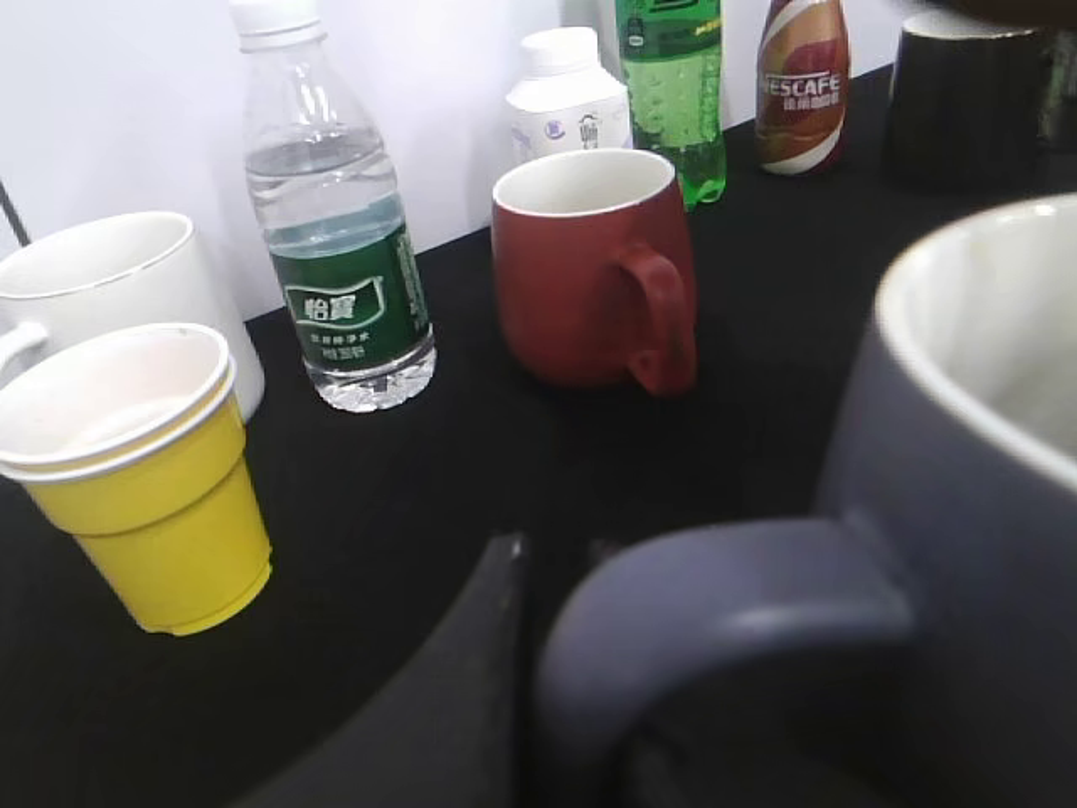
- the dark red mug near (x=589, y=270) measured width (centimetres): 8.3
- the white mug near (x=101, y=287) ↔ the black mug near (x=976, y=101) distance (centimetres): 43.6
